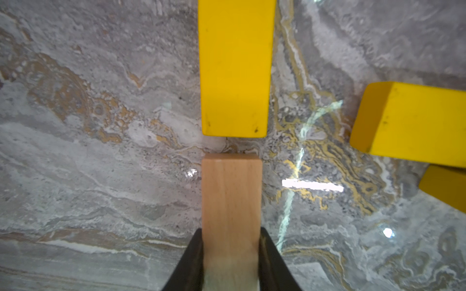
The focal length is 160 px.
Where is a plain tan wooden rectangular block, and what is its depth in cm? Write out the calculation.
Location: (232, 173)
Endpoints: (201, 222), (260, 222)
Span in pixels = 260 - 201 = 59 px
Physical span ≈ 2.8 cm
Distance = focal length * physical span / span in pixels = 160 * 2.8 / 59 = 7.6 cm
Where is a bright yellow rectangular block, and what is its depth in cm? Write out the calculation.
Location: (235, 23)
Endpoints: (199, 68), (270, 68)
Span in pixels = 270 - 199 = 71 px
Physical span ≈ 2.9 cm
Distance = focal length * physical span / span in pixels = 160 * 2.9 / 71 = 6.5 cm
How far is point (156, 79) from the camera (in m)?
0.084
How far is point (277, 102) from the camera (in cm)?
8.4
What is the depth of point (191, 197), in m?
0.101
